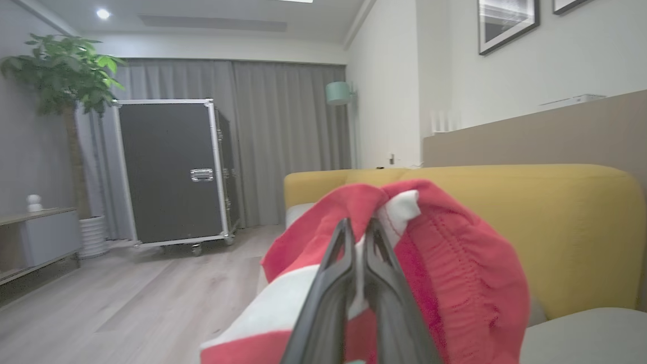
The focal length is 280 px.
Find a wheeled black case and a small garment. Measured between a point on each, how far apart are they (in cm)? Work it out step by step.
Wheeled black case: pixel (173, 131), depth ≈ 214.0 cm
Small garment: pixel (458, 260), depth ≈ 10.7 cm
Difference across the image ≈ 161.6 cm
Depth difference = 214.0 - 10.7 = 203.3 cm
Distance = sqrt(difference across the image^2 + depth difference^2) = sqrt(161.6^2 + 203.3^2) = 259.7 cm
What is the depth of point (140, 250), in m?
2.554
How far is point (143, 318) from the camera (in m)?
1.329
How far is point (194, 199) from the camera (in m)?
2.241
